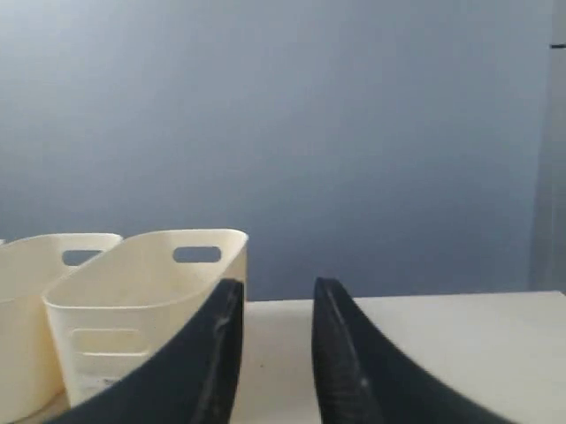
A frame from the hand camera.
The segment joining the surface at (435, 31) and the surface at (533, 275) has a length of 22.2 in.
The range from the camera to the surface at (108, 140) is 36.7 in.
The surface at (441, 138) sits 35.4 in from the camera.
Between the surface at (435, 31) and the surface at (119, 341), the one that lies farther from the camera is the surface at (435, 31).
